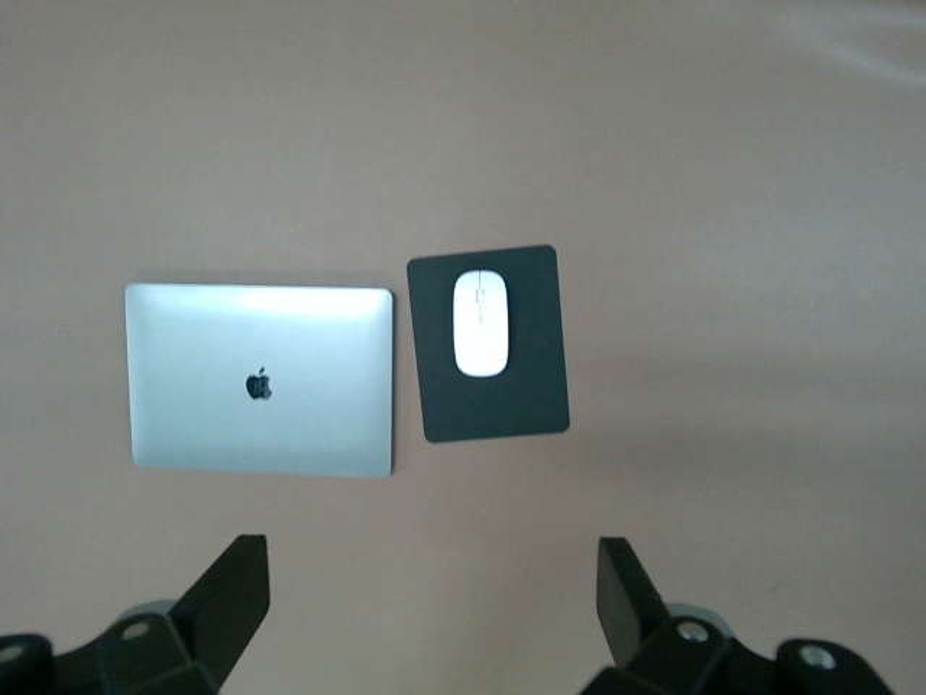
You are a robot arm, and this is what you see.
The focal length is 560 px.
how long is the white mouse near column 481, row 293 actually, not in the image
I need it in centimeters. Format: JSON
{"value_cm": 11.3}
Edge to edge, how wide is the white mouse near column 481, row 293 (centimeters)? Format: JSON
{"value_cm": 5.7}
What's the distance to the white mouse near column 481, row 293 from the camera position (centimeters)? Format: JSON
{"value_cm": 59.8}
